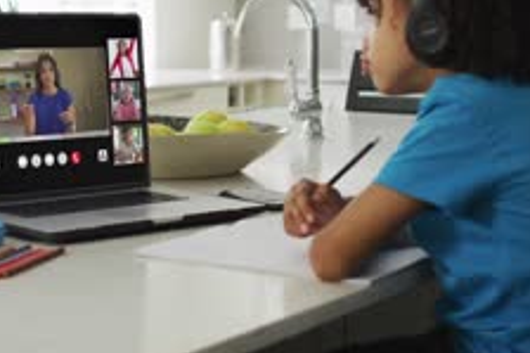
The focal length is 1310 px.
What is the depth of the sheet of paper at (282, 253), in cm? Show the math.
Edges: (139, 249), (426, 257)
Real size ≈ 33.7 cm
Size in the image = sqrt((426 - 139)^2 + (257 - 249)^2) = 287 px
Distance from the camera = focal length * real size / size in the image = 1310 * 33.7 / 287 = 153.8 cm
